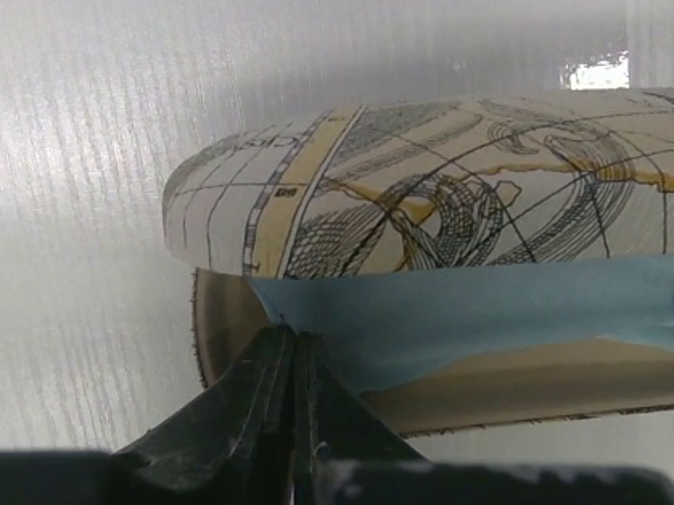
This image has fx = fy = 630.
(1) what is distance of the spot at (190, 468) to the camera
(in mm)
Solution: 68 millimetres
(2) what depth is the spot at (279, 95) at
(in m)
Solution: 0.148 metres
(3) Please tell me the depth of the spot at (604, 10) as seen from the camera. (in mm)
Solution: 155 millimetres
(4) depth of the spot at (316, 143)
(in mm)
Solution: 97 millimetres
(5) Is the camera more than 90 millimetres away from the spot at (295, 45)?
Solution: yep
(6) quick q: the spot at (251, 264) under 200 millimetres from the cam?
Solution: yep
